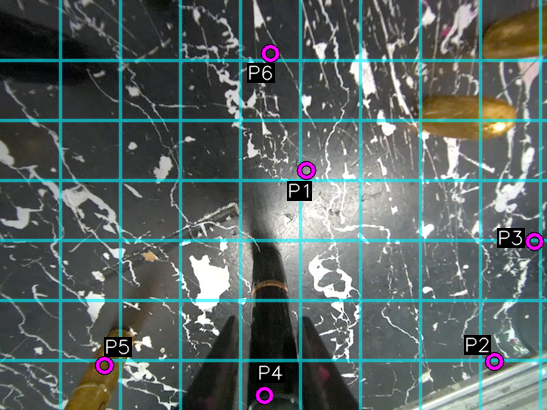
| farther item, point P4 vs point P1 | point P1 |
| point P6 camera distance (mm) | 105 |
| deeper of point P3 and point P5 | point P3 |
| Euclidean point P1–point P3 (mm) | 181 |
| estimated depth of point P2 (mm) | 220 |
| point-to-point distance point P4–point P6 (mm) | 127 |
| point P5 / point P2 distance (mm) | 323 |
